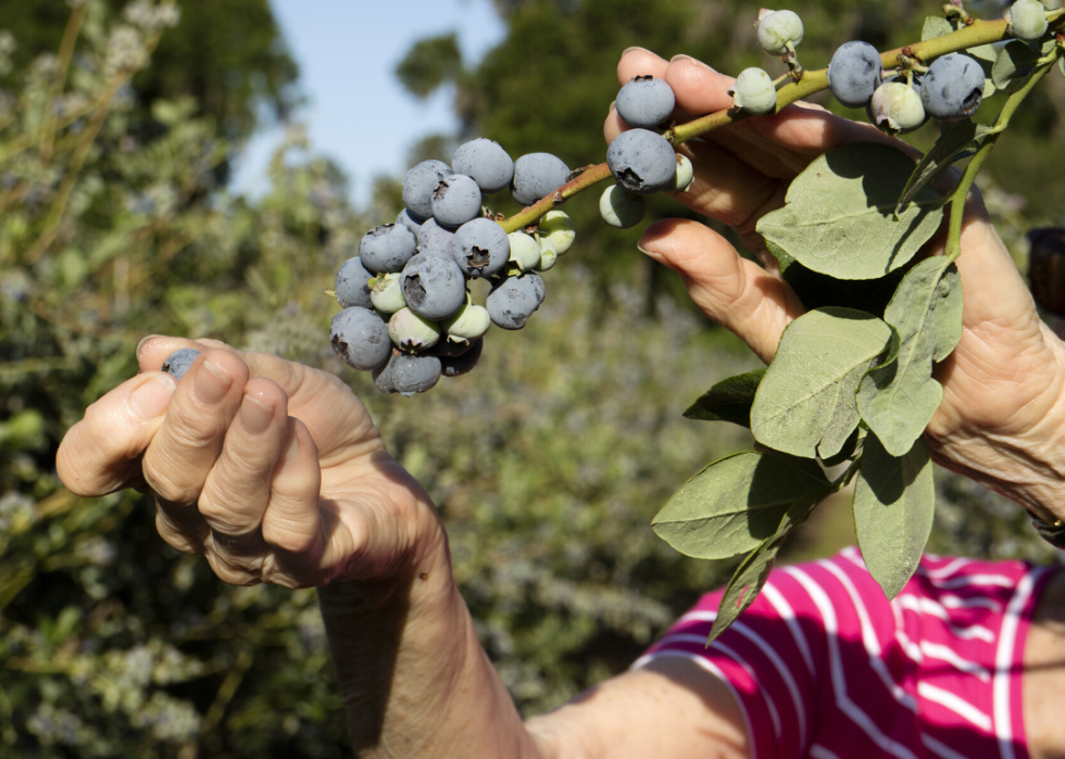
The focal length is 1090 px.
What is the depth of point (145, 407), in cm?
25.6
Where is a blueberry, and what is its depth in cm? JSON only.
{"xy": [854, 74], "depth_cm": 24.2}
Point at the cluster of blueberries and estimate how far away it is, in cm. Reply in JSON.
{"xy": [441, 264], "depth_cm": 24.3}
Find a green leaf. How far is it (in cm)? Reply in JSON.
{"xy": [918, 348], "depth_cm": 25.0}
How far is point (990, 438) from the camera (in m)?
0.31
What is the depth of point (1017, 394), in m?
0.30
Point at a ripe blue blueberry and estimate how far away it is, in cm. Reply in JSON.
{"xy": [408, 374], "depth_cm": 25.5}
